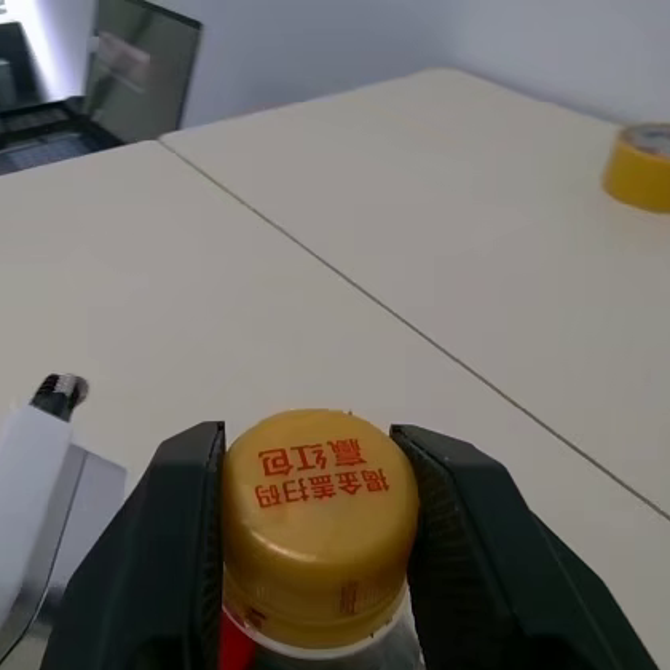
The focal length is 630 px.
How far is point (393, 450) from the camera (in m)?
0.09
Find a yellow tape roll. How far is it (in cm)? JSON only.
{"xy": [664, 168], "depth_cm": 44.8}
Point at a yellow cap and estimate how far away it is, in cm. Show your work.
Position in the image: (321, 495)
Edge pixels: (319, 410), (319, 646)
Size in the image = 646 - 410 = 236 px
Physical size ≈ 3.2 cm
Distance from the camera = focal length × physical size / size in the image = 630 × 3.2 / 236 = 8.5 cm
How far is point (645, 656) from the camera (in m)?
0.06
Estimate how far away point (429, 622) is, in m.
0.08
